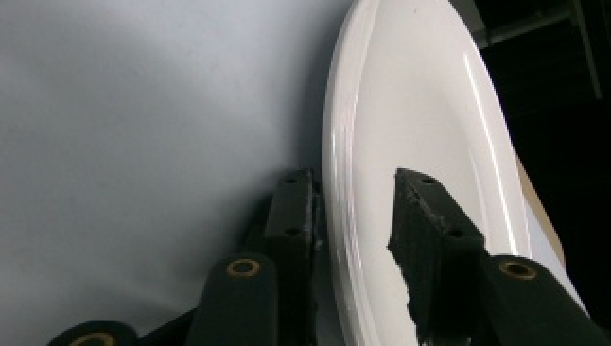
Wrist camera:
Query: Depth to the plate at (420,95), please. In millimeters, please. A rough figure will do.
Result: Roughly 182 millimetres.
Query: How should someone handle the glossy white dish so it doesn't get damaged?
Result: Hold it firmly but gently by the rim, since it could chip or crack if dropped.
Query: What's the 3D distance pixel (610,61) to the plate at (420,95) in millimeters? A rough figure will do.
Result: Roughly 1263 millimetres.
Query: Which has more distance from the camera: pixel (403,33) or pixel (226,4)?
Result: Pixel (403,33).
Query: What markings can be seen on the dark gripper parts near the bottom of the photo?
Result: They have round holes, some of them ringed with a brassy gold color.
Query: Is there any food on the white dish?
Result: No, none is visible.
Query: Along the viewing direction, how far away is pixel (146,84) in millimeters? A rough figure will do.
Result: Roughly 89 millimetres.
